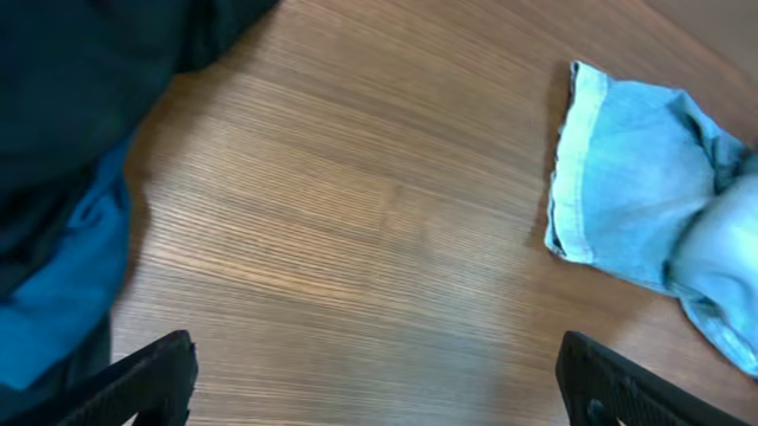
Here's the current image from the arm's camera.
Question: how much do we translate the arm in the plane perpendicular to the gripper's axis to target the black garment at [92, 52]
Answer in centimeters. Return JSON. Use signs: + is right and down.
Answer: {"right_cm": -13.4, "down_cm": -6.2}

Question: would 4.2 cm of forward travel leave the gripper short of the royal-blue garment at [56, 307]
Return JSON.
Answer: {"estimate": true}

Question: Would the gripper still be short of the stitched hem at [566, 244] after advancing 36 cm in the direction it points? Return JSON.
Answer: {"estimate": false}

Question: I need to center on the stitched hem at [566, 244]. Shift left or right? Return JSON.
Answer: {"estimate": "right"}

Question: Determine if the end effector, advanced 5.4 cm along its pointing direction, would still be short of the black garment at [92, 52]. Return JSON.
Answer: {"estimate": true}

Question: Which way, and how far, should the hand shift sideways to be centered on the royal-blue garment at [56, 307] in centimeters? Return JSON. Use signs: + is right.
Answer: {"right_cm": -16.6}

